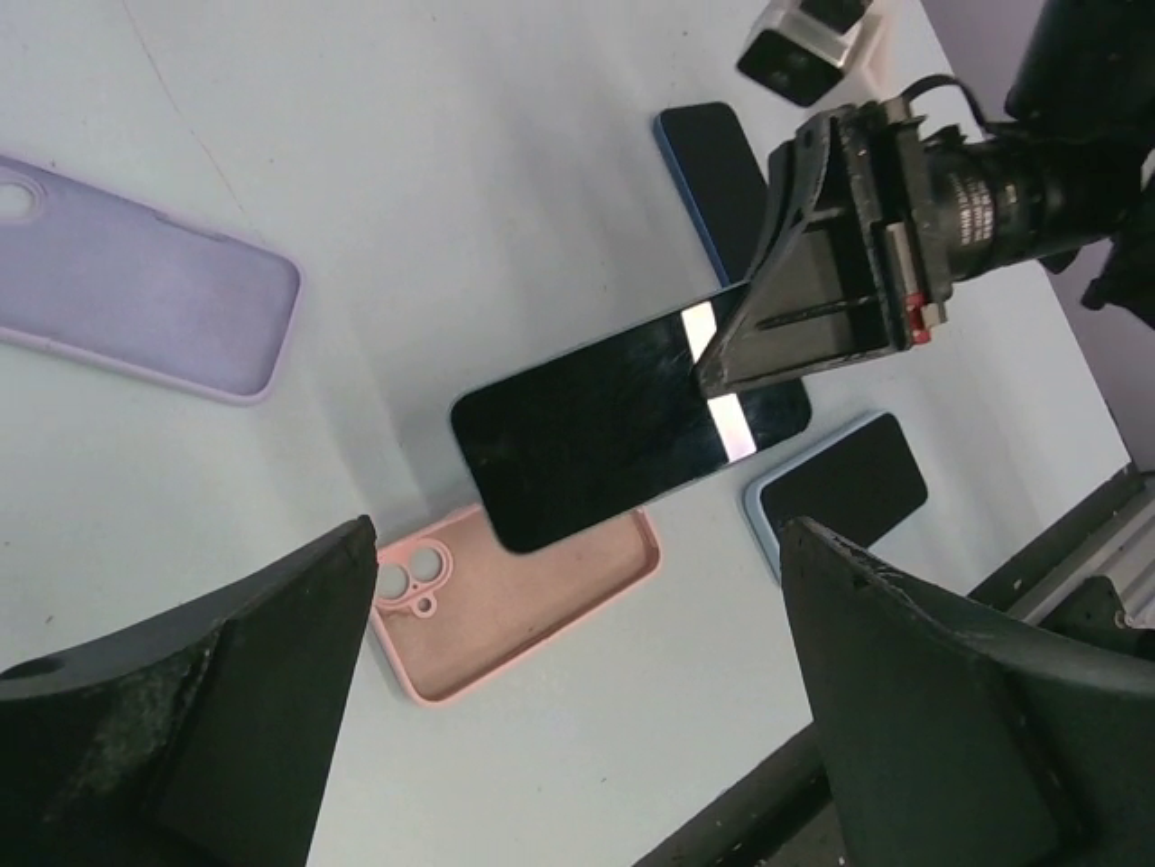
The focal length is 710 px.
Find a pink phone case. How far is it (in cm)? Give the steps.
Position in the image: (475, 605)
Edges: (381, 641), (641, 511)
Size in pixels = sqrt((641 - 381)**2 + (641 - 511)**2) = 291 px
Real size ~ 15.1 cm
Distance = focal length * real size / size in pixels = 710 * 15.1 / 291 = 36.8 cm
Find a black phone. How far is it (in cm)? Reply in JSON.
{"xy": [574, 441], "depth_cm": 28.2}
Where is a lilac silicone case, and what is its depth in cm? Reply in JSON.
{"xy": [127, 289], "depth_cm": 29.7}
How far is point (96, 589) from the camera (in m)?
0.273
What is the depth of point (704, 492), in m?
0.415
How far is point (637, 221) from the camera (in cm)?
44.1
